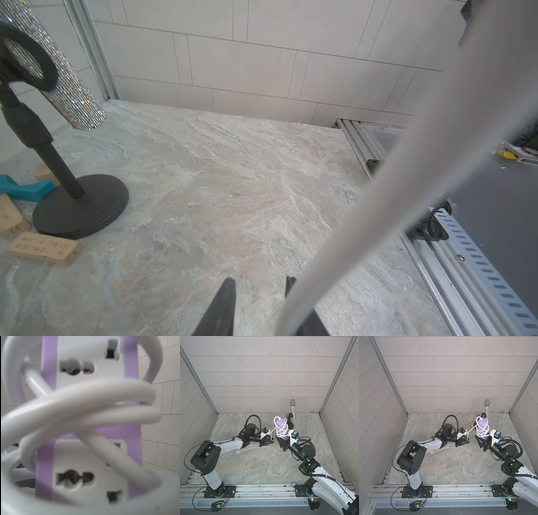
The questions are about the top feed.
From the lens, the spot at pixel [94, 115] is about 23.4 centimeters away.
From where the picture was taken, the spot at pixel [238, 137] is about 48.2 centimeters away.
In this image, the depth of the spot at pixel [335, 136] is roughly 55.2 centimeters.
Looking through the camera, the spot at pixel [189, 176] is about 36.6 centimeters away.
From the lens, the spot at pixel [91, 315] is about 20.2 centimeters away.
